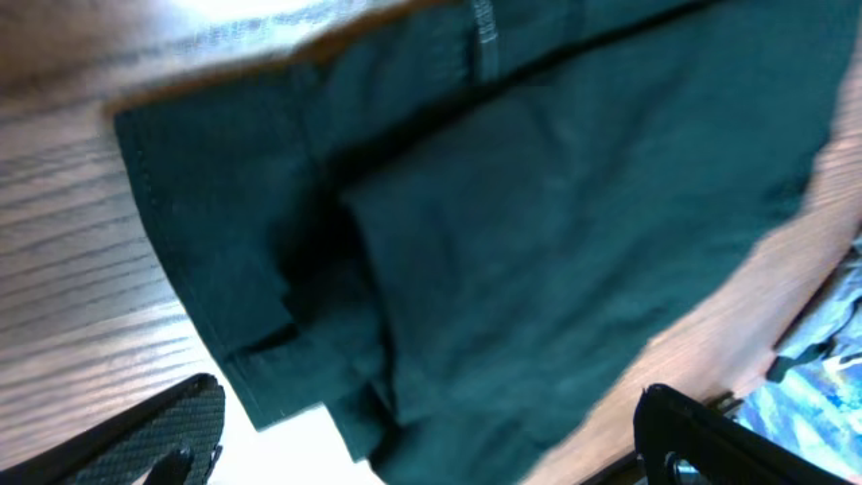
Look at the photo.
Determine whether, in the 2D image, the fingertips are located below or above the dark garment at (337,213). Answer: Below
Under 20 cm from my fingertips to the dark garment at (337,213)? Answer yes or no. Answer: Yes
